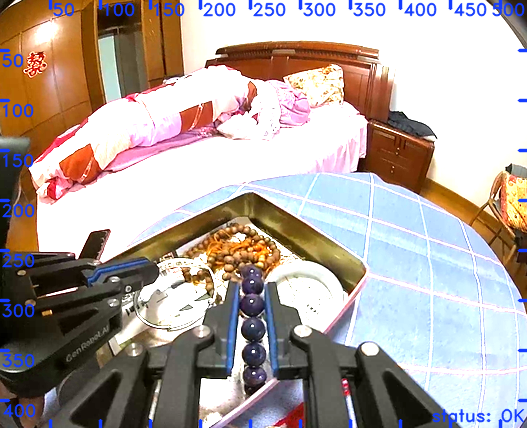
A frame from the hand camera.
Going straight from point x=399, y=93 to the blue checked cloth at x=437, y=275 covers 189.9 centimetres.
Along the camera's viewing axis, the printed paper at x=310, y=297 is 18.6 centimetres out.
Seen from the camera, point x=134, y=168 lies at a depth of 72.6 centimetres.
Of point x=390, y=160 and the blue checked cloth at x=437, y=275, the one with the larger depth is point x=390, y=160.
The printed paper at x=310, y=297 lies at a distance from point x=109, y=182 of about 78.9 centimetres.
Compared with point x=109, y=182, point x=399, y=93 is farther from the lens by 75.4 centimetres.
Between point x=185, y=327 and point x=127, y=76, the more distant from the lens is point x=127, y=76.
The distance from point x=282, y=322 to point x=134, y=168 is 84.3 centimetres.
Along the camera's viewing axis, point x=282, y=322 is 7.7 centimetres out.
